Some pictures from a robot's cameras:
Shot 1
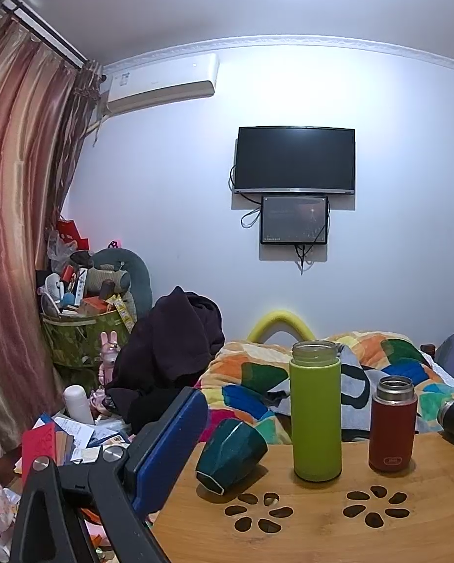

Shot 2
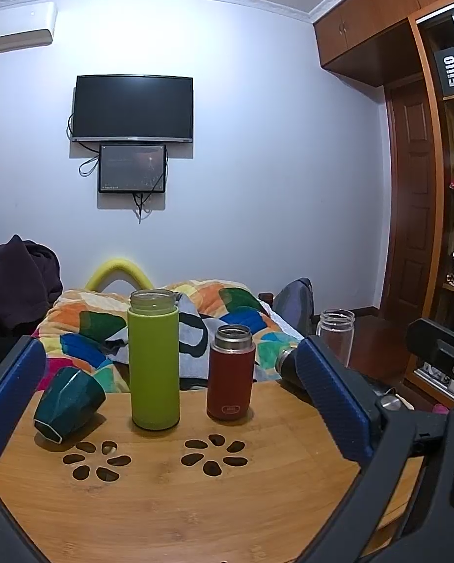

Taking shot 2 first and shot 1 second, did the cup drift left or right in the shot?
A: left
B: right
B

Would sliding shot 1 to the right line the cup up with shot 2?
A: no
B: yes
A

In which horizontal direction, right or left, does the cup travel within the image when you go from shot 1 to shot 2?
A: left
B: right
A

